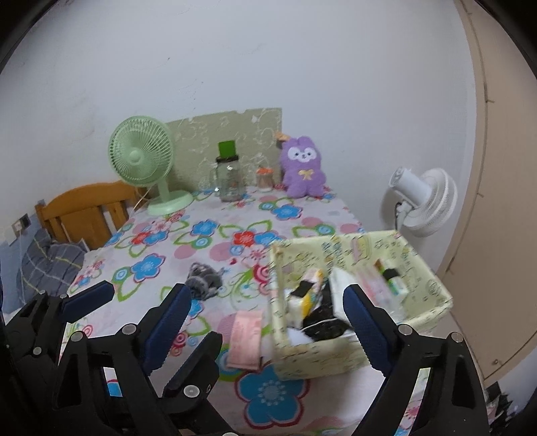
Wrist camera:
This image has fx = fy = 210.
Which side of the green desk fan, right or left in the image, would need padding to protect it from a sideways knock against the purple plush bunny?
right
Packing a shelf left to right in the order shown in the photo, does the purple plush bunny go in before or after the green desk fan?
after
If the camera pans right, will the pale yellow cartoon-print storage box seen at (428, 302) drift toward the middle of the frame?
yes
